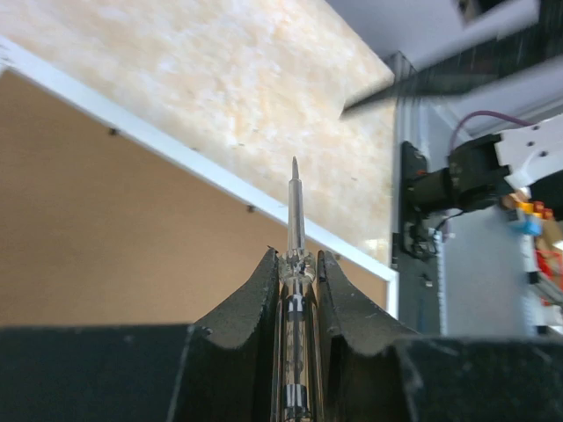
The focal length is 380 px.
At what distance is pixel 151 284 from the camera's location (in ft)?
0.898

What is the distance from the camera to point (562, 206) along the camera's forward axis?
147.96 inches

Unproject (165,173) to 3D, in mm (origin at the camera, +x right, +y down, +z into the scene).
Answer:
(-91, -29, 304)

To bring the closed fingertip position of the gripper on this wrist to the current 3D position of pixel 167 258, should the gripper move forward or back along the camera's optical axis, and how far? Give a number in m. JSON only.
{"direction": "forward", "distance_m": 0.138}

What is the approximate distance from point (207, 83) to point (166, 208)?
0.513 ft

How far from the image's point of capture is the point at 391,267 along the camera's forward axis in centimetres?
50.6

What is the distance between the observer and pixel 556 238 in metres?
3.286

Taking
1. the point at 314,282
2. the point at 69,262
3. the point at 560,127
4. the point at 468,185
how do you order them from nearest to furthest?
1. the point at 314,282
2. the point at 69,262
3. the point at 560,127
4. the point at 468,185

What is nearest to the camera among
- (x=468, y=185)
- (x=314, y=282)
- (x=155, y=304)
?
(x=314, y=282)

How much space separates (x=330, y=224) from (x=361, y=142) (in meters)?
0.158

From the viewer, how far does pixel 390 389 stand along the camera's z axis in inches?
1.62

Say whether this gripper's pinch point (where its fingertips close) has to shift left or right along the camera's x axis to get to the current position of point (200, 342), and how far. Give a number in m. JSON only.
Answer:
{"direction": "left", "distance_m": 0.016}

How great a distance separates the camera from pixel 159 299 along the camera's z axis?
0.901ft

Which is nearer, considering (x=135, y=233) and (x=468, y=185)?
(x=135, y=233)

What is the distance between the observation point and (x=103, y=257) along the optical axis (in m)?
0.258

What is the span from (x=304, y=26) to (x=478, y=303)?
53.3cm

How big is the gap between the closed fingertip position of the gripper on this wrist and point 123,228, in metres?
0.170

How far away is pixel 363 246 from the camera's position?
48.1 centimetres

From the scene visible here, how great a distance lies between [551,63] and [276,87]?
0.345 metres

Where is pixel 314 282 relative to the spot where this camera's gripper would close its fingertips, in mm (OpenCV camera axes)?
(3, 4, -24)

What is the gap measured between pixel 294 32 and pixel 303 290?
47.8 cm

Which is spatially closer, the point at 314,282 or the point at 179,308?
the point at 314,282

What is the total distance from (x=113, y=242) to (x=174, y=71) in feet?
0.601

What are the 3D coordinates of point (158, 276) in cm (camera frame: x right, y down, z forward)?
(-8.8, 4.7, 27.9)

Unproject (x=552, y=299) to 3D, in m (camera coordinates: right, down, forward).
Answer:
(0.662, 0.216, 0.886)

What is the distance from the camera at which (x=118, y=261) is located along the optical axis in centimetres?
26.3
